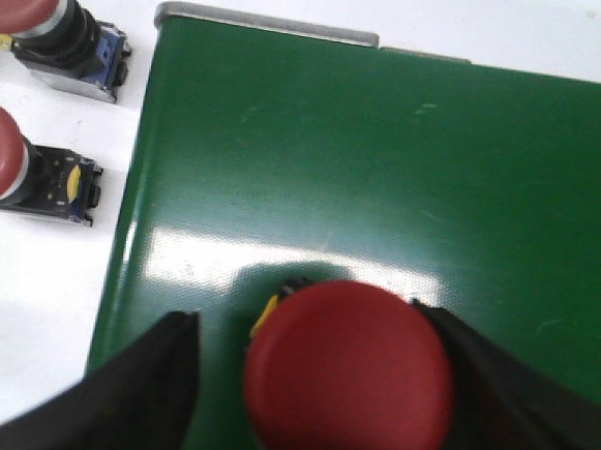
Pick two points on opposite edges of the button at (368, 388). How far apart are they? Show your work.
Actual size: about 4.0 cm
Edges: (244, 388), (451, 388)
Size in pixels = 451 - 244 = 207 px
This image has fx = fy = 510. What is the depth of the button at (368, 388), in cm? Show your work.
Depth = focal length * actual size / size in pixels = 510 * 4.0 / 207 = 9.9 cm
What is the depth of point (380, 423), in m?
0.093
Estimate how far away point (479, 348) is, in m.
0.099
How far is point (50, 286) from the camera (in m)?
0.235
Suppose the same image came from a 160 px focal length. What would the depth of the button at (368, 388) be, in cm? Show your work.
Depth = focal length * actual size / size in pixels = 160 * 4.0 / 207 = 3.1 cm
